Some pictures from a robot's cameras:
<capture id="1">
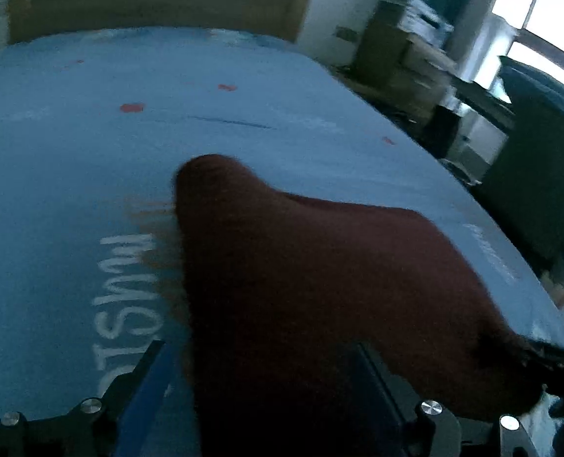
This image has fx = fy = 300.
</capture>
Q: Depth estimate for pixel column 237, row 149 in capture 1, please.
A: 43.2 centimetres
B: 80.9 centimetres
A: A
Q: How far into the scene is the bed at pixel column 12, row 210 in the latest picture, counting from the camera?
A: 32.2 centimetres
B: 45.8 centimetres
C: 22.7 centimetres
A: C
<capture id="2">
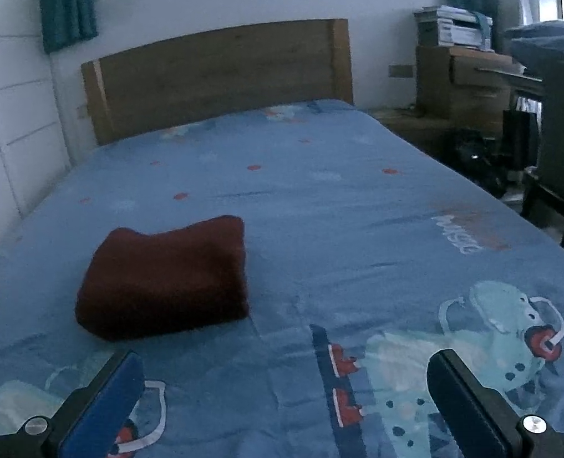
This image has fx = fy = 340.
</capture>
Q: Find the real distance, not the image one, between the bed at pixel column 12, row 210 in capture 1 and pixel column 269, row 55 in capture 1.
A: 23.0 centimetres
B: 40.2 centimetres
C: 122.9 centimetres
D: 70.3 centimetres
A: C
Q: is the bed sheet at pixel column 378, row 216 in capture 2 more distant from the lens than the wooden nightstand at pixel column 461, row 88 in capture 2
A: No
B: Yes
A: A
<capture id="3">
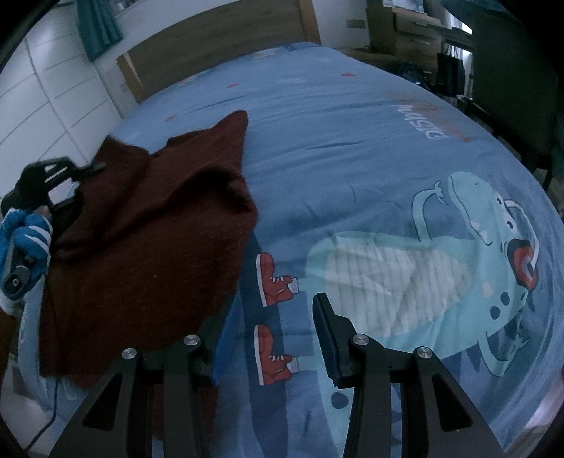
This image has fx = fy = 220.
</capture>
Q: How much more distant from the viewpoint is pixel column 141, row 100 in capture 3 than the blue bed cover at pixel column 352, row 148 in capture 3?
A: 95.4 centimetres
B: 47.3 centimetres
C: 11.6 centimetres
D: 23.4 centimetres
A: A
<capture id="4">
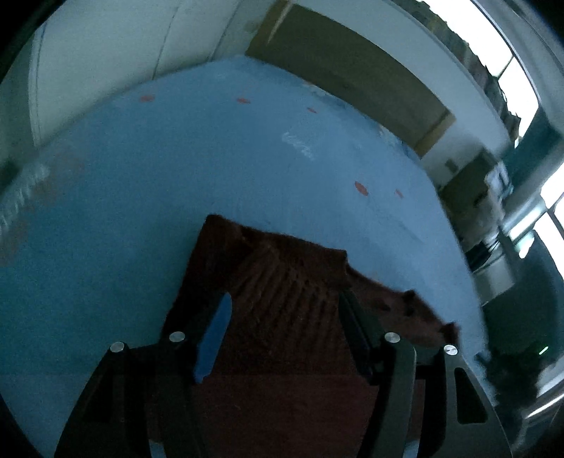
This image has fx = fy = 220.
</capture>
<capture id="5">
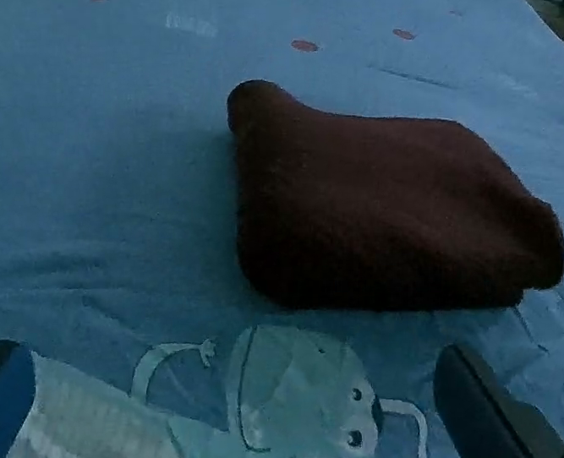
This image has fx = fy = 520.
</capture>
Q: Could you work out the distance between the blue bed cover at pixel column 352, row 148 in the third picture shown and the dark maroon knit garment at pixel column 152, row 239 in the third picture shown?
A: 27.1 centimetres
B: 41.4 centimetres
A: A
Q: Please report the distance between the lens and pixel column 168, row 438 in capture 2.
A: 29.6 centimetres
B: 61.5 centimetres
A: A
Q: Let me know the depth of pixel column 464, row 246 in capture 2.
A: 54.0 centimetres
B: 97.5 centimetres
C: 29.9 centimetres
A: A
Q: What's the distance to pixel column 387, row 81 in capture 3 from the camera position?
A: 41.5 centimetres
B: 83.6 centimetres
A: A
